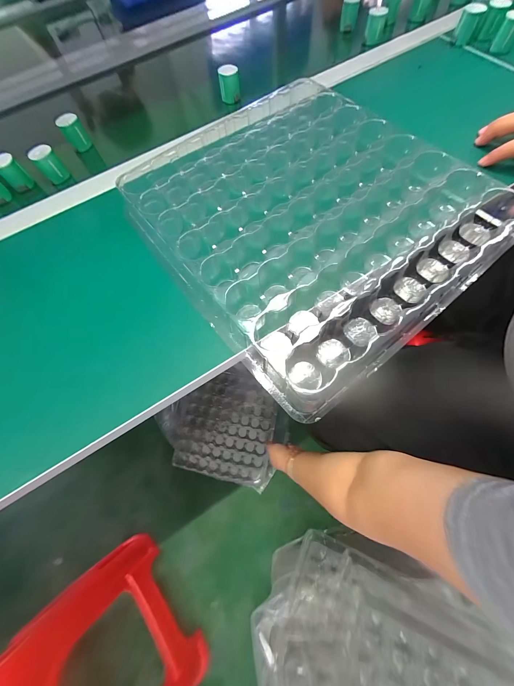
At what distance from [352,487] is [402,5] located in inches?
31.56

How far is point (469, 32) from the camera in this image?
0.400 m

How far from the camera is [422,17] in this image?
47.0cm

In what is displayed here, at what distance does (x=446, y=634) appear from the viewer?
0.390 metres

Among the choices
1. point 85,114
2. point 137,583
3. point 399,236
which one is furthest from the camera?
point 85,114

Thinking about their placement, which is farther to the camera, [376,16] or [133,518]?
[133,518]

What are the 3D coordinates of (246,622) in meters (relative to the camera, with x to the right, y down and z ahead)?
(-0.030, 0.814, 0.738)

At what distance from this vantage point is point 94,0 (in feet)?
2.154

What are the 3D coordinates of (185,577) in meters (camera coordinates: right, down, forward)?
(-0.212, 0.696, 0.753)

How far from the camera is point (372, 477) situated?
0.293 metres

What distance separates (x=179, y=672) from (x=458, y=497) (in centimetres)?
79.6

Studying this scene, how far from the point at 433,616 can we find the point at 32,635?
704 mm

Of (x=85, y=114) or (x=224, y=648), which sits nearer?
(x=224, y=648)

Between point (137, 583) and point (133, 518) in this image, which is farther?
point (133, 518)

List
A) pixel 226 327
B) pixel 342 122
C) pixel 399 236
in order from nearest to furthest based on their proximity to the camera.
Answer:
pixel 226 327 → pixel 399 236 → pixel 342 122

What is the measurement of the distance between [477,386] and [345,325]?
23.7 centimetres

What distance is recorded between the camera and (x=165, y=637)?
0.610 metres

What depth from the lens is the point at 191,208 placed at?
0.314 m

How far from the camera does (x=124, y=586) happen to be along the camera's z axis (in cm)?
63.9

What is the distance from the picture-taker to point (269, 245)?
0.290 meters

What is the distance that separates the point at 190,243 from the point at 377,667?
63.9cm

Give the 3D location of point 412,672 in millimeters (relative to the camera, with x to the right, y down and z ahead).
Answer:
(225, 477, 367)

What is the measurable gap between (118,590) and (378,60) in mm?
1215
